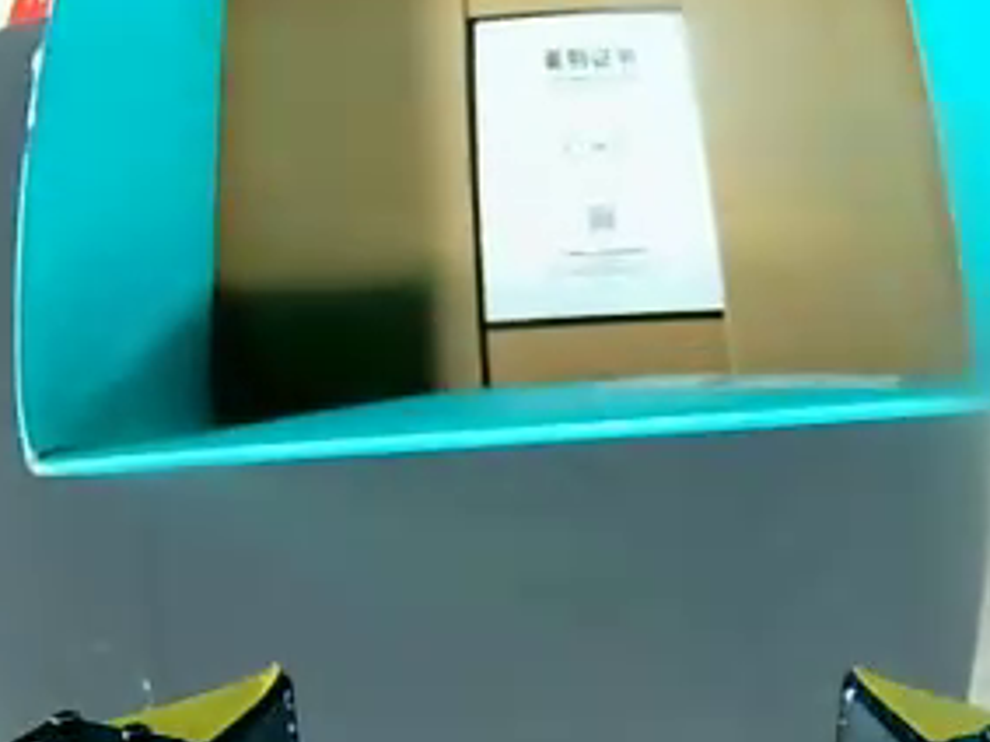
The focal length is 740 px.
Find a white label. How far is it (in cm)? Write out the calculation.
Location: (585, 155)
Edges: (478, 172), (705, 161)
Apparent size = √((705 - 478)² + (172 - 161)²) = 227 px
Real size ≈ 11.2 cm
Depth = focal length × real size / apparent size = 740 × 11.2 / 227 = 36.5 cm
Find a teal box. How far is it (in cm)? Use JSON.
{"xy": [505, 432], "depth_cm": 19.7}
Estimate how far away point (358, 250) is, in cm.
34.5
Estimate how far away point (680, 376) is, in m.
0.34
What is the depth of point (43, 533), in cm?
34.7
